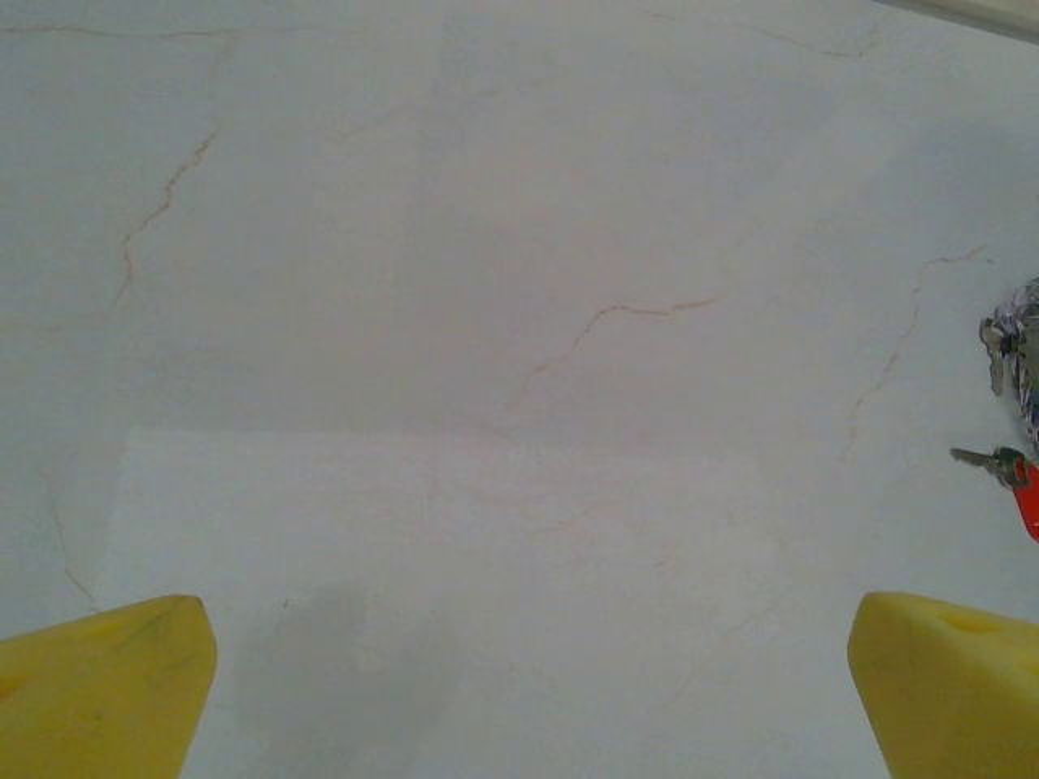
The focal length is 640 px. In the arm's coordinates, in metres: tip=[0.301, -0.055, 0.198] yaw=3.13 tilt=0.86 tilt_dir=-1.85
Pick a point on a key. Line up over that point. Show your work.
Key: at (1004, 463)
Where the gripper would land: (399, 632)
Gap right in the image ≈ 0.346 m
Gap up in the image ≈ 0.090 m
Image right, in the arm's axes = (cos(yaw), sin(yaw)) = (cos(3.13), sin(3.13)) = (-1.000, 0.012)
Image up, in the arm's axes = (-sin(yaw), cos(yaw)) = (-0.012, -1.000)
Move = gap right × image right + gap up × image up = 0.346 × (-1.000, 0.012) + 0.090 × (-0.012, -1.000) = (-0.347, -0.086) m
Goal = tip + move = (0.301, -0.055) + (-0.347, -0.086) = (-0.046, -0.141) m
Distance to move = √((-0.347)² + (-0.086)²) = 0.357 m
Lined up already (within 0.02 m)? 0.357 ≥ 0.02, so no
